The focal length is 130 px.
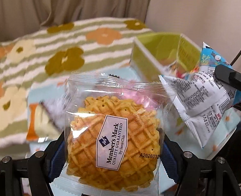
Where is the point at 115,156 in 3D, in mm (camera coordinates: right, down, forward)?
(-3, 42, 85)

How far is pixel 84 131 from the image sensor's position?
91mm

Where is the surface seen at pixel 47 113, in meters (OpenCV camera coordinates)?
(-0.180, 0.039, 0.277)

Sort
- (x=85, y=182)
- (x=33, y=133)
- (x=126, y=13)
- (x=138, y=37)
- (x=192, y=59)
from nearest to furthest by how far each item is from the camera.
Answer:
(x=85, y=182), (x=33, y=133), (x=138, y=37), (x=192, y=59), (x=126, y=13)

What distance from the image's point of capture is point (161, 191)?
0.239 meters

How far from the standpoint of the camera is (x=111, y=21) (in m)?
1.121

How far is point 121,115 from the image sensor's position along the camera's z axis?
98 millimetres

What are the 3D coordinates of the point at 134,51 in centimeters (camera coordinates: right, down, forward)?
(5.0, -15.7, 41.4)

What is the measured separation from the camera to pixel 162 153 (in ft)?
0.309

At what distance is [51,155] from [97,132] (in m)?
0.039

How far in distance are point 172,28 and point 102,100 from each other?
1.290 metres

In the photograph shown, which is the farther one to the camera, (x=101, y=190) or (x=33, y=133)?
(x=33, y=133)

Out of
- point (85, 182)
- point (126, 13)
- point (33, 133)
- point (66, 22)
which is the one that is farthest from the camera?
point (126, 13)

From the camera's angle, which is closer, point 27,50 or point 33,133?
point 33,133

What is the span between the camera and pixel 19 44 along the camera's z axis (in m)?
0.766

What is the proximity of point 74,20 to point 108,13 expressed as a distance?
1.345 feet

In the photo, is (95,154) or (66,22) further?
(66,22)

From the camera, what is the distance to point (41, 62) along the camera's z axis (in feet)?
2.314

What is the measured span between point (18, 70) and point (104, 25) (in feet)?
2.753

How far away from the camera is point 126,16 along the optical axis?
53.86 inches

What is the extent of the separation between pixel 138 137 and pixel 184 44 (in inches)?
20.75

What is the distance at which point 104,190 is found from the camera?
8.5 cm

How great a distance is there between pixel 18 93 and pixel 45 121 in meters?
0.480
